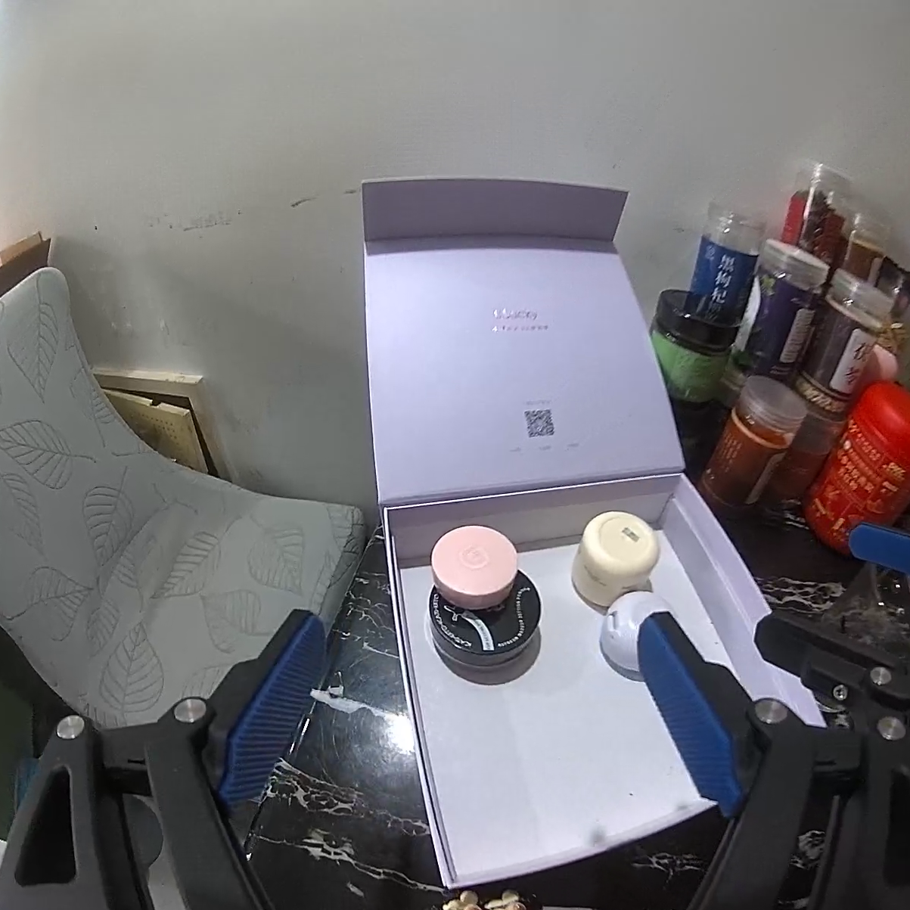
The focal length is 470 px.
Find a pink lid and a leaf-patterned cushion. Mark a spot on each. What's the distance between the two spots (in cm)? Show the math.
Pink lid: pixel (474, 561), depth ≈ 26.7 cm
Leaf-patterned cushion: pixel (134, 575), depth ≈ 55.5 cm
Offset across the image ≈ 53.9 cm
Depth offset = 55.5 - 26.7 = 28.8 cm
Distance = sqrt(offset across the image^2 + depth offset^2) = sqrt(53.9^2 + 28.8^2) = 61.1 cm
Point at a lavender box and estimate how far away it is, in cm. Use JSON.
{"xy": [520, 411], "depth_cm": 31.9}
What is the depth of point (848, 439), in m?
0.325
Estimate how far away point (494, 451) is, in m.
0.310
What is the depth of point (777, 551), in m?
0.360
